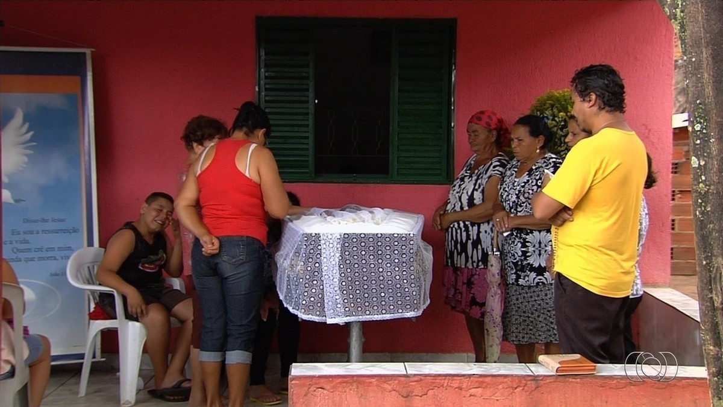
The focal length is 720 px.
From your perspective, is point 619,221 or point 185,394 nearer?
point 619,221

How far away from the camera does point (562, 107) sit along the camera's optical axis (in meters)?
4.04

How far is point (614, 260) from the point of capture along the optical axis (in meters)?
2.73

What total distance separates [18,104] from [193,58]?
1.07 meters

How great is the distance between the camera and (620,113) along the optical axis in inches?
109

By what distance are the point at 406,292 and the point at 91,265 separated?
6.69ft

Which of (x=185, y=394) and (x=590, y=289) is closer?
(x=590, y=289)

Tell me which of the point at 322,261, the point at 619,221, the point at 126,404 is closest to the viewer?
the point at 619,221

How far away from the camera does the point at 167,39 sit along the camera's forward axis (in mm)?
4582

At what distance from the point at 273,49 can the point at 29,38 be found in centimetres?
150

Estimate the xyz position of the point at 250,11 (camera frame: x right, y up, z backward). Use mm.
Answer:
(-702, 1211, -4574)

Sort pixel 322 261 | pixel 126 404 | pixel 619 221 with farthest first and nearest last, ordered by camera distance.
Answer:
pixel 126 404 > pixel 322 261 > pixel 619 221

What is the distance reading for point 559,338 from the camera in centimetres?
291

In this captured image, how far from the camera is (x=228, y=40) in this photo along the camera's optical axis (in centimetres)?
459

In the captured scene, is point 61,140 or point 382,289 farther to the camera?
point 61,140

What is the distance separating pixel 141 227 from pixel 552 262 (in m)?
2.33

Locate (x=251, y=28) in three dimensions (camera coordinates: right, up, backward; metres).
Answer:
(-0.70, 1.11, -4.58)

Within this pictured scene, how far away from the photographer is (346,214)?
3590mm

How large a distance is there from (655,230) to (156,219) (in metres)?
3.15

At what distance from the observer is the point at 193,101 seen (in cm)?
461

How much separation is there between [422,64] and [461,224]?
1.19 metres

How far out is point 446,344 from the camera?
478 cm

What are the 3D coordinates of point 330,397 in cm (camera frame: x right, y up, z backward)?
(-11, -68, -254)
